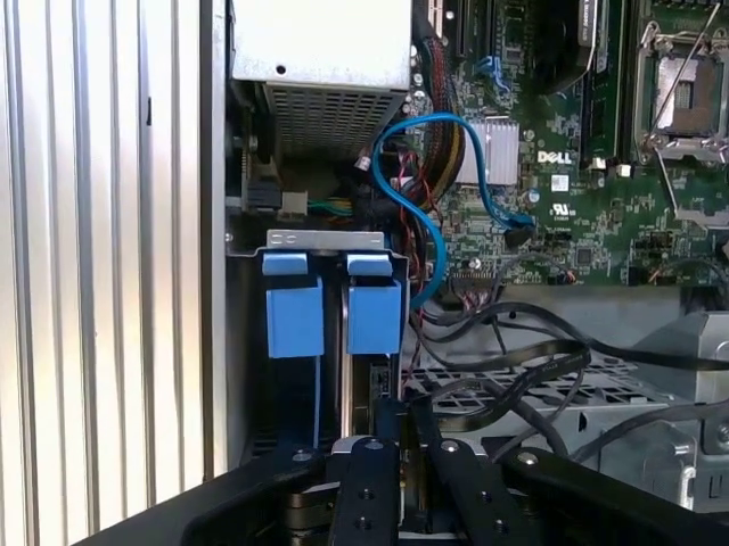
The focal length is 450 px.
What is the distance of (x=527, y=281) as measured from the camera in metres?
0.33

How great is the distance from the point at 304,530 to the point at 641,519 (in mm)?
66

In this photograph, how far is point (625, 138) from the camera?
12.63 inches

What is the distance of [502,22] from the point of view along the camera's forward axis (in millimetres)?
306

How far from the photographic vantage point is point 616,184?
13.02 inches

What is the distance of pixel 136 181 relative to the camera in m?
0.30

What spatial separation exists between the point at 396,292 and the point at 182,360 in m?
0.20

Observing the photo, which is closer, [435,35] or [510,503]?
[510,503]

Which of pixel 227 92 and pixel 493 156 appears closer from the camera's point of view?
pixel 227 92

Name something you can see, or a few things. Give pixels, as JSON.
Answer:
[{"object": "blue data cable", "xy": [440, 257]}]

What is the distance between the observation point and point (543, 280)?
0.33 metres

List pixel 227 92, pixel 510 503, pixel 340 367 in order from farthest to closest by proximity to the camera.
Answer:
pixel 340 367, pixel 227 92, pixel 510 503

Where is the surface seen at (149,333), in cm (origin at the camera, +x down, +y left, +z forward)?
(3.8, 14.8, 31.0)

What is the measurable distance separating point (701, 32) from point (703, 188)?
0.11m

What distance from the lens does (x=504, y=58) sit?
1.014 feet

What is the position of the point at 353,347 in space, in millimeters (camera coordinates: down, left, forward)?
(26, 4, 172)

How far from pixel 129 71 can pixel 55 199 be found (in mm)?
98

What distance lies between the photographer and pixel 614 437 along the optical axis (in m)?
0.23
